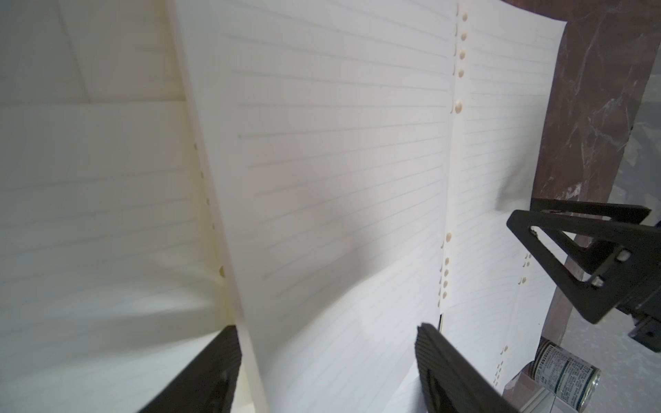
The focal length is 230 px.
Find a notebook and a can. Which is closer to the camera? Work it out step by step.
Notebook: at (368, 110), depth ≈ 10.0 cm
Can: at (558, 370), depth ≈ 38.3 cm
Depths: 10.0 < 38.3
Closer: notebook
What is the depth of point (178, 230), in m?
0.092
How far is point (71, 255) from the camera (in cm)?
7.8
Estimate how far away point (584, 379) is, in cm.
36.2
